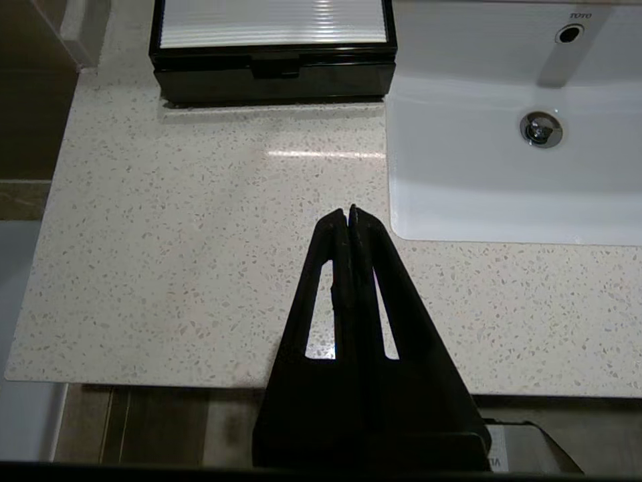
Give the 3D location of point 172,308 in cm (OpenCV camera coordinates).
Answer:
(-12.4, 5.6, 36.0)

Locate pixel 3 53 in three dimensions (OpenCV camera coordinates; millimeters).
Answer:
(-311, -184, 417)

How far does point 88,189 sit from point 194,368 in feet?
0.632

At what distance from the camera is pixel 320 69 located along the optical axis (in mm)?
389

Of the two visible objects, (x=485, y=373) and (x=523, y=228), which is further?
(x=523, y=228)

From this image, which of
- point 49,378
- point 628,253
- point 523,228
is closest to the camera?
point 49,378

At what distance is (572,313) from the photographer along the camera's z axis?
36.7 cm

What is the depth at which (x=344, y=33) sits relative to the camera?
1.253 feet

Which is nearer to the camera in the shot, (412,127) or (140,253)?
(140,253)

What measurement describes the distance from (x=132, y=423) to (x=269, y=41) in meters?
0.559

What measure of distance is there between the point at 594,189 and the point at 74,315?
2.013 ft

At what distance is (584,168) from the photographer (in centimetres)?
58.1

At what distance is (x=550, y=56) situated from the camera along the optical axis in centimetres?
57.2

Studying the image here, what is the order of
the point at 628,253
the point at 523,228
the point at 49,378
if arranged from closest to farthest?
the point at 49,378 → the point at 628,253 → the point at 523,228

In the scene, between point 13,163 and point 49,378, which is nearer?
point 49,378

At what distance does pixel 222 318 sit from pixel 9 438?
396mm

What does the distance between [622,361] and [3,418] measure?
2.249ft

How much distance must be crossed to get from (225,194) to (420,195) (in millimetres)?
261

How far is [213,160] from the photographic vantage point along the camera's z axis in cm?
40.9

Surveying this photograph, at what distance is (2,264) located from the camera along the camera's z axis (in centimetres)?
60.3

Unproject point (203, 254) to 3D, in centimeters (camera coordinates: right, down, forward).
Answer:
(-10.3, 1.1, 37.7)

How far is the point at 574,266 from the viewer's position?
0.382m

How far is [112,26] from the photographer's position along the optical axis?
0.461m
